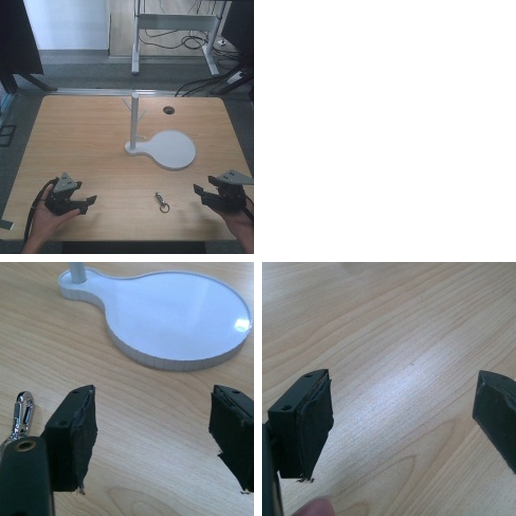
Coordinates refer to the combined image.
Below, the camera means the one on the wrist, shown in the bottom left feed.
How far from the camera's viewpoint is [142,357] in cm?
23.4

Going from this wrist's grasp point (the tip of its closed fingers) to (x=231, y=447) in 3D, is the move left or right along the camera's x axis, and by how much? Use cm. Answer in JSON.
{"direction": "right", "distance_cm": 2.5}

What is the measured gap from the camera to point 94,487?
172 millimetres

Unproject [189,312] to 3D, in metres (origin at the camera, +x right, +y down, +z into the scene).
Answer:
(0.072, -0.090, 0.266)

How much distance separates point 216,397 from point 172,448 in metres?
0.106

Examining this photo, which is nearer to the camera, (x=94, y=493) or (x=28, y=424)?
(x=94, y=493)

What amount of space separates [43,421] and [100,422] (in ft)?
0.165

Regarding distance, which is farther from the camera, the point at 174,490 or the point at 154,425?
the point at 154,425

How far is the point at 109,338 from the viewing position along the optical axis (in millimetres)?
264

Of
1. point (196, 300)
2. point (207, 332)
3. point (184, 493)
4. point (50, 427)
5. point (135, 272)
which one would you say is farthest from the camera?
point (135, 272)

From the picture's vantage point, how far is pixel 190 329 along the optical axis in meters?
0.249

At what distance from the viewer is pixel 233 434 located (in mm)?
80

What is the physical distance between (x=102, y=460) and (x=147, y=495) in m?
0.044

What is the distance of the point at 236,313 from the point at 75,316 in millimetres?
193

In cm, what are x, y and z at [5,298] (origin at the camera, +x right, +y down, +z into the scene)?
(-16.7, -12.5, 32.0)

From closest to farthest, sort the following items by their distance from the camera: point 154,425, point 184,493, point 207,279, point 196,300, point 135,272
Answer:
point 184,493
point 154,425
point 196,300
point 207,279
point 135,272

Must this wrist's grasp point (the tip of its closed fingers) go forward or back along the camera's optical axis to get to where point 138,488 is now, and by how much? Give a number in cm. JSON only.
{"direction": "forward", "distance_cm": 5.8}

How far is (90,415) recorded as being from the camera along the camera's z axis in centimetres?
8.9

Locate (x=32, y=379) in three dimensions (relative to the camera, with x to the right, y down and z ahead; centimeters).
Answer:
(-9.6, -1.0, 23.6)

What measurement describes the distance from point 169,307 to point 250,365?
0.113 meters

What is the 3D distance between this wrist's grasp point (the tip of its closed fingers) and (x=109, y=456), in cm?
9.2

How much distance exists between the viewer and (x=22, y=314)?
297 mm

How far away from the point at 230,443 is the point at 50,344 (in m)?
0.231

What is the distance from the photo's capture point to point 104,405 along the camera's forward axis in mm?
213

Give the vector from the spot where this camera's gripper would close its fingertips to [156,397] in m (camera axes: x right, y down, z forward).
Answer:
(0.015, 0.001, 0.103)

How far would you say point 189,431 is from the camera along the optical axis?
0.194m

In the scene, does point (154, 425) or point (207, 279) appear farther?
point (207, 279)
